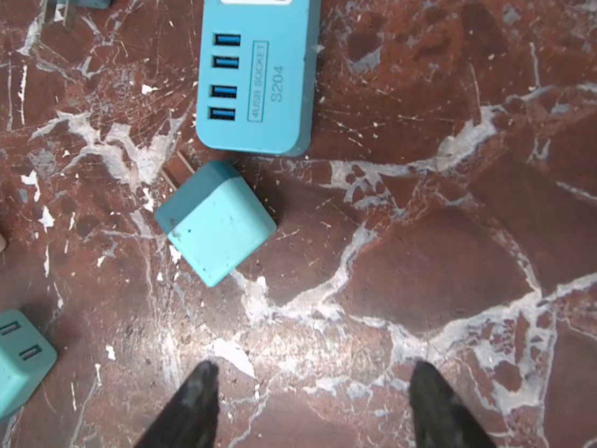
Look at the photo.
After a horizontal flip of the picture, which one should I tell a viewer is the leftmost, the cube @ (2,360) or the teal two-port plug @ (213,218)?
The teal two-port plug
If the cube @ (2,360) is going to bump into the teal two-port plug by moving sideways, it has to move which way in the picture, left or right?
Right
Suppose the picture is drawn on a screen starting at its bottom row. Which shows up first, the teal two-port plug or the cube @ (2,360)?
The cube
